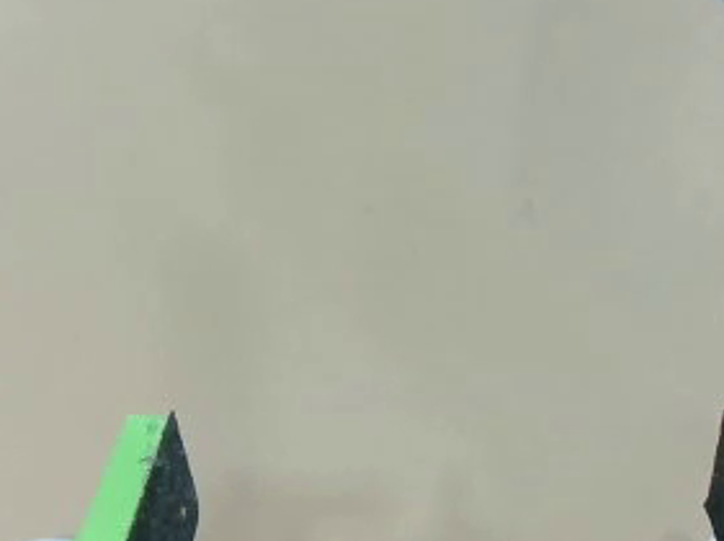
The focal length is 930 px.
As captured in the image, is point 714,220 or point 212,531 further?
point 714,220

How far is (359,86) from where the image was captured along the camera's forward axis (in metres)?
0.519

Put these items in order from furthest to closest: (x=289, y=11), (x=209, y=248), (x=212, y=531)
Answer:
(x=289, y=11) > (x=209, y=248) > (x=212, y=531)

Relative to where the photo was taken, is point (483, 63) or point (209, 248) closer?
point (209, 248)

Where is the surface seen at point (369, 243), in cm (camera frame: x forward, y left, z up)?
(49.5, -0.4, 1.4)

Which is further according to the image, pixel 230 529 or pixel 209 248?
pixel 209 248

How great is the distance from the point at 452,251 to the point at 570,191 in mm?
78

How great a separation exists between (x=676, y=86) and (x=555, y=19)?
0.279ft

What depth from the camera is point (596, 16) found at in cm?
54.6

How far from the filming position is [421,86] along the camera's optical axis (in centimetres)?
52.2

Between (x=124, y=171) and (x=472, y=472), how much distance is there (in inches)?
9.52

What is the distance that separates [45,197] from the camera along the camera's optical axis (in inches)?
19.16

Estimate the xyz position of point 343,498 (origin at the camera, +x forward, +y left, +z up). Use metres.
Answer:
(0.458, 0.010, -0.114)

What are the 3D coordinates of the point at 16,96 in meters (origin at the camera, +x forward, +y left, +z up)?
(0.500, 0.197, 0.094)

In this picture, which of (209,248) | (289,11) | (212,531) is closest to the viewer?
(212,531)

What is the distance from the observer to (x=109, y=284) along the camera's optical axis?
47.7 cm

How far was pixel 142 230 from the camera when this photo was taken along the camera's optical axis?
1.595ft

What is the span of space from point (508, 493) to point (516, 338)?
81 millimetres

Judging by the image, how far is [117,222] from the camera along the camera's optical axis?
0.486 metres

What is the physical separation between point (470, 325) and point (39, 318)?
0.737 ft

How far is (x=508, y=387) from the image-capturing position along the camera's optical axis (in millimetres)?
480

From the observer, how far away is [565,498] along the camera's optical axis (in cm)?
46.6

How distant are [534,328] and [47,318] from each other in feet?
0.837
